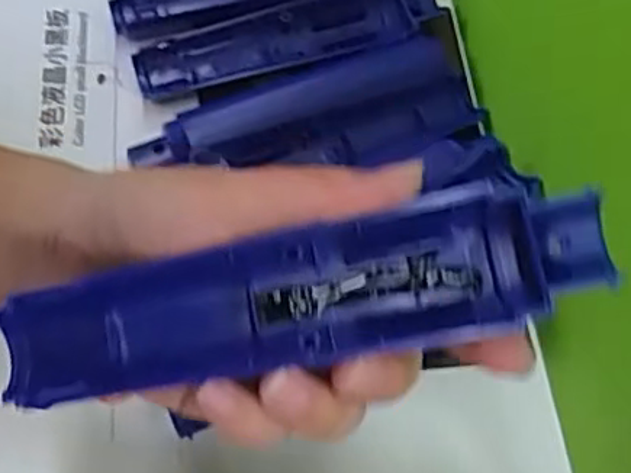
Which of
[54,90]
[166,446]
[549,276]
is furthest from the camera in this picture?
[54,90]

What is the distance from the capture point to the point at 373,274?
0.801ft

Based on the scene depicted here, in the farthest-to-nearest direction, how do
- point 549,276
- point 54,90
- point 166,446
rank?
point 54,90 → point 166,446 → point 549,276

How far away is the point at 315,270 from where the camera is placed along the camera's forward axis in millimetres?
241

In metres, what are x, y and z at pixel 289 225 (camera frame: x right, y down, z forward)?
(-0.007, -0.003, 0.231)

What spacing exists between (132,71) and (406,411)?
22.5 cm

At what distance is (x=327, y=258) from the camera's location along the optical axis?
0.787 ft

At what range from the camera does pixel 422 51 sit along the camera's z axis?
1.431 ft

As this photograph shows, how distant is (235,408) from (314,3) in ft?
0.93

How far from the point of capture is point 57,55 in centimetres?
44.1

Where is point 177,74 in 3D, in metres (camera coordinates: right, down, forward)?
(-0.073, -0.085, 0.437)

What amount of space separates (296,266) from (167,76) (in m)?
0.24

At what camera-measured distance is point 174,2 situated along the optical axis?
1.459 feet

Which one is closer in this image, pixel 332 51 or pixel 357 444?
pixel 357 444

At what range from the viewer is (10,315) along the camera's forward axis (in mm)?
232

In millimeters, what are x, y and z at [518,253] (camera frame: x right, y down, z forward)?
(56, 5, 232)

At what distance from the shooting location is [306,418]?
233mm

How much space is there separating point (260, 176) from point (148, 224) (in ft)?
0.11

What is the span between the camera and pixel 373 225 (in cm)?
23.2

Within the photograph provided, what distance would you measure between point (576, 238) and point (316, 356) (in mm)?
78

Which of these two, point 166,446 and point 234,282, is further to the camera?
point 166,446

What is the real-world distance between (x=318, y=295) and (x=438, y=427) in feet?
0.46

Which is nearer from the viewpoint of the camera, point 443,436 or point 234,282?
point 234,282
